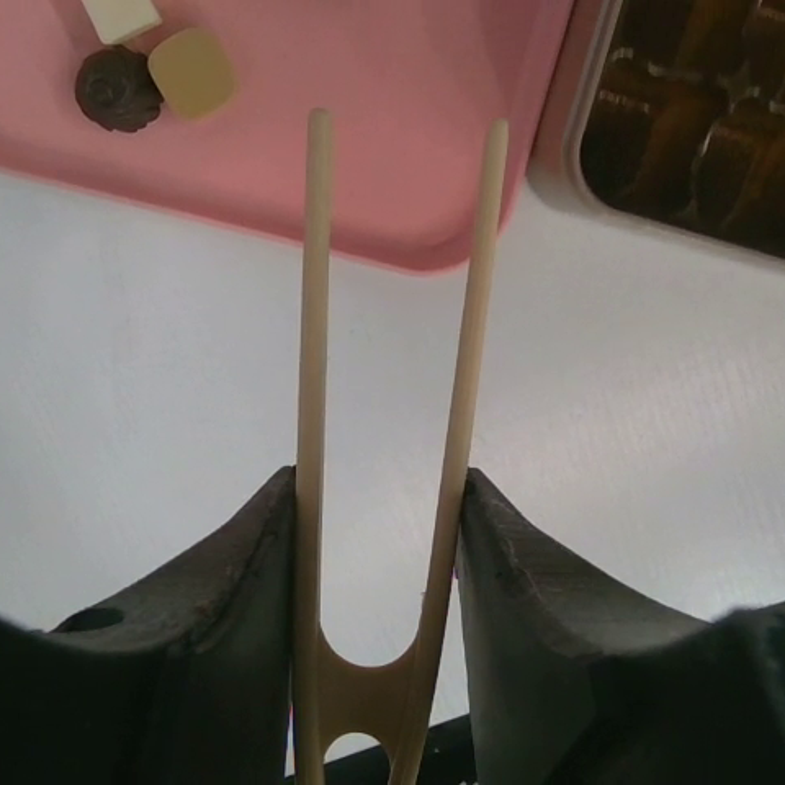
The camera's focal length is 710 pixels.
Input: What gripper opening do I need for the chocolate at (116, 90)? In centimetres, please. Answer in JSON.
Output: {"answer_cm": 2.6}
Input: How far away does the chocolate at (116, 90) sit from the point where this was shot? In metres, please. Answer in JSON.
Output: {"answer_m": 0.239}
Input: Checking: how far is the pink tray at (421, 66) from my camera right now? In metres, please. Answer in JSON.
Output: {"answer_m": 0.256}
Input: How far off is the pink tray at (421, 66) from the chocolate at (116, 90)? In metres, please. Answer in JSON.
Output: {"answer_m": 0.108}
